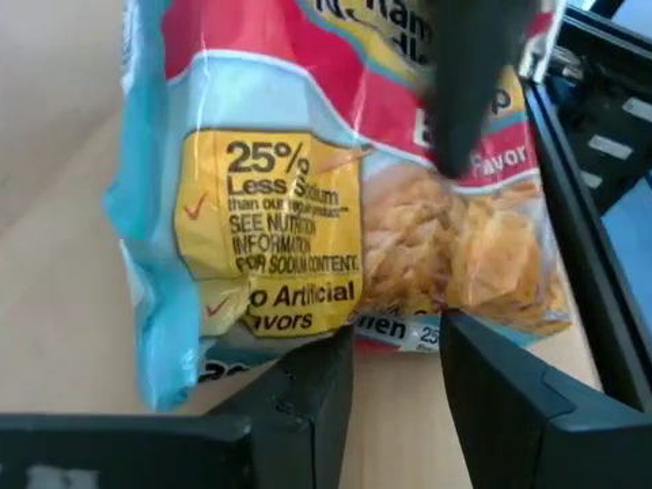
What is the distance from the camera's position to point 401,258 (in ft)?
0.320

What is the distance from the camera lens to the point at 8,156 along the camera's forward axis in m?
0.138

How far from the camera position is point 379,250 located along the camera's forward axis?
0.096 metres

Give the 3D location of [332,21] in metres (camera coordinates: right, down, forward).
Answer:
(0.001, -0.048, 0.094)

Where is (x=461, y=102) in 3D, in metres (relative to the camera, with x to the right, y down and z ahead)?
(0.033, -0.035, 0.107)

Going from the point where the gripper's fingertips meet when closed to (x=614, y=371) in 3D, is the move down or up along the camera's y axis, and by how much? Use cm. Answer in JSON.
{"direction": "down", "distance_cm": 2.6}

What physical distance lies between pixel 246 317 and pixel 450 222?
0.051m

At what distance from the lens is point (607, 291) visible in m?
0.173

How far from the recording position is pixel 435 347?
0.114m

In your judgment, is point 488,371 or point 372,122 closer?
point 488,371

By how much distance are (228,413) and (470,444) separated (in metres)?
0.050

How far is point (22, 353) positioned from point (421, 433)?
9.9cm

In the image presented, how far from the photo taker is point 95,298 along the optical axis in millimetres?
116

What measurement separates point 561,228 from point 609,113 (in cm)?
29.3

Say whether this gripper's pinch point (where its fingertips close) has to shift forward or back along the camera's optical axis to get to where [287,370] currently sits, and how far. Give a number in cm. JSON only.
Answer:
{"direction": "back", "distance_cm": 3.6}

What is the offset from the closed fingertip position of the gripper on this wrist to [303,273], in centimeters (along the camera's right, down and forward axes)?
(-2.2, -1.4, -2.0)

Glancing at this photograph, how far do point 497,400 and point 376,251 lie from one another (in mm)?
39

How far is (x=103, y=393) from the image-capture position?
0.102 metres

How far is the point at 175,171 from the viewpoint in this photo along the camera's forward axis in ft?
0.281

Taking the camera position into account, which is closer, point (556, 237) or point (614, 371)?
point (614, 371)

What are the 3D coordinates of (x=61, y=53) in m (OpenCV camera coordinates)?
(-0.102, -0.074, 0.177)

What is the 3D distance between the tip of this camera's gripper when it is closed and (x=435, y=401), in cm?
3.2

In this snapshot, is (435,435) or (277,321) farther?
(435,435)

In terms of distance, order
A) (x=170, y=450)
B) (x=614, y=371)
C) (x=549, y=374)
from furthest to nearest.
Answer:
1. (x=614, y=371)
2. (x=549, y=374)
3. (x=170, y=450)

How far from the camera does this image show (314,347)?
8.3cm

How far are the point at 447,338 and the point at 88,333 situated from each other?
8.6cm

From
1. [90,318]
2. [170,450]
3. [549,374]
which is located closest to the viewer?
[170,450]
